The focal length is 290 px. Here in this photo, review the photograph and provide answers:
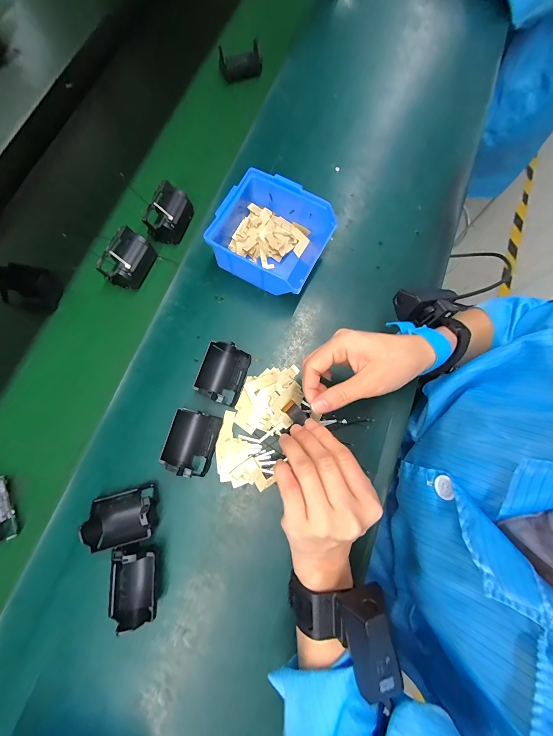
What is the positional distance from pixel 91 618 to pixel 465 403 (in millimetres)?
457

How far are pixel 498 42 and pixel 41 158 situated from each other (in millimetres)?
1066

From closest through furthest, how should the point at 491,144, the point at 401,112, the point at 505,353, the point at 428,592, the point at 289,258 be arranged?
the point at 428,592 < the point at 505,353 < the point at 289,258 < the point at 401,112 < the point at 491,144

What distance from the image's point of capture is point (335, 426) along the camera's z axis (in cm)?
36.6

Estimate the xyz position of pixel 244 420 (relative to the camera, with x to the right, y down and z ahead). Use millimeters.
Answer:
(-40, 66, 361)

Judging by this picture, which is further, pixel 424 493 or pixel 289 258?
pixel 289 258

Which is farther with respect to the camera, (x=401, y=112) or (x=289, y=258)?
(x=401, y=112)

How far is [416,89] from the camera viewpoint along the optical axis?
0.504 meters

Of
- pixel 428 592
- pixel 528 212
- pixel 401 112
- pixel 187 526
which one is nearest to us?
pixel 428 592

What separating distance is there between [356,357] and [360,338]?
18 millimetres

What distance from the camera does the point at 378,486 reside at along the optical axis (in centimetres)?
34.8

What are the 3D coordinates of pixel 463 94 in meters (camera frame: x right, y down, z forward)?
(0.317, -0.466, 0.492)

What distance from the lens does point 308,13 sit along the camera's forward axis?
2.046ft

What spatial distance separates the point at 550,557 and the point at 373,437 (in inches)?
7.67

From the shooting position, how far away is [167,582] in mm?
322

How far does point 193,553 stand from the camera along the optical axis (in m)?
0.329

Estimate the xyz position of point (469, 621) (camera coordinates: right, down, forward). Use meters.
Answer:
(0.138, 0.181, 0.206)

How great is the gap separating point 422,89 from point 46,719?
38.99 inches

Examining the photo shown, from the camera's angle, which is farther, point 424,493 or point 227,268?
point 227,268

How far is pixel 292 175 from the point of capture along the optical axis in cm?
45.6

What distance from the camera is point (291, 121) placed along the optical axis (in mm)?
469

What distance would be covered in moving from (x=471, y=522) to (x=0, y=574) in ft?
1.742

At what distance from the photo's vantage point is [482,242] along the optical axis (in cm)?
120.5
